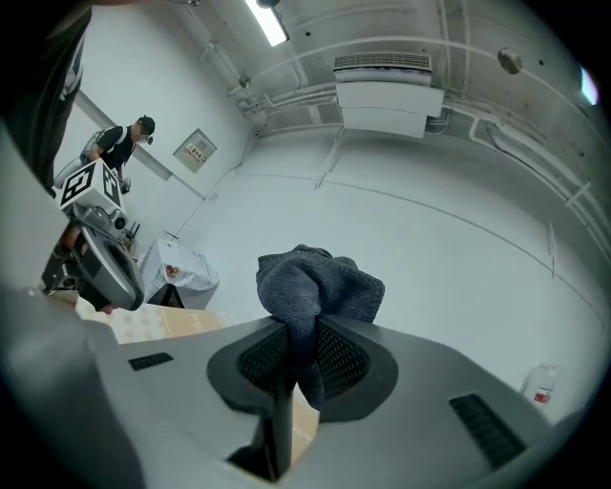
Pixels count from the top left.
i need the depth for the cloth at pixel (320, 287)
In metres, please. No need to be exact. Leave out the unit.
0.10
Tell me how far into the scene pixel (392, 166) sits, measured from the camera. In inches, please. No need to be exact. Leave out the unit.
47
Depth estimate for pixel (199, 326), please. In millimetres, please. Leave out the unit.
552
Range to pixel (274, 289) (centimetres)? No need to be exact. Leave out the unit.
10
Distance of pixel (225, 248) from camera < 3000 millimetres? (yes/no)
Yes.
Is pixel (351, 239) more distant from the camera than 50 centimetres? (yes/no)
Yes.
